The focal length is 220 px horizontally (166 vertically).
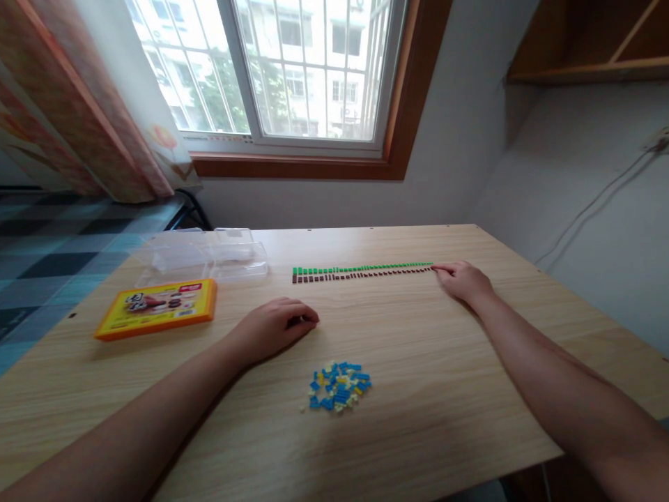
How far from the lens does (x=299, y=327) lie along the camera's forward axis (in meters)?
0.337

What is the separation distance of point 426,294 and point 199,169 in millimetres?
1072

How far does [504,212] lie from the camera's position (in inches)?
40.61

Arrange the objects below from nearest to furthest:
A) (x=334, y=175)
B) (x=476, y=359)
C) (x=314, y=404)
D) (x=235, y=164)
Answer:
1. (x=314, y=404)
2. (x=476, y=359)
3. (x=235, y=164)
4. (x=334, y=175)

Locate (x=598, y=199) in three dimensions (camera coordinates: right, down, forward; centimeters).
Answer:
(96.1, -24.9, 68.2)

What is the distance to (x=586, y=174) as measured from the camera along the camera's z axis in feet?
2.367

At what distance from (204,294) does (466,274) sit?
17.92 inches

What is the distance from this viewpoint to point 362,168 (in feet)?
3.517

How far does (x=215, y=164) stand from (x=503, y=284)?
114.7 centimetres

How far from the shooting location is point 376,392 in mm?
273

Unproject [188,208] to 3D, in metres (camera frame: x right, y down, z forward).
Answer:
(-0.607, -0.237, 1.046)

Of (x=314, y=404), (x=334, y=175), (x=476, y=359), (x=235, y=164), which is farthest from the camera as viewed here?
(x=334, y=175)

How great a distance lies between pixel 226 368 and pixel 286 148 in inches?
41.92

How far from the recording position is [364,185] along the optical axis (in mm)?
1164

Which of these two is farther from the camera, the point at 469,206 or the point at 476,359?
the point at 469,206

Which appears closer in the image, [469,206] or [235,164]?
[235,164]

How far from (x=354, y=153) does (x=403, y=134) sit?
24.4cm

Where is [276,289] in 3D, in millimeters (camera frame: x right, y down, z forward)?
(-105, 96, 439)

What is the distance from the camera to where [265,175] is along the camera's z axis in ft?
3.504

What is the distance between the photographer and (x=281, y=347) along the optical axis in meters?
0.314

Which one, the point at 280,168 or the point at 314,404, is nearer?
the point at 314,404

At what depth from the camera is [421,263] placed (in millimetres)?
497

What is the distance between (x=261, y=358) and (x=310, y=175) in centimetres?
103.5
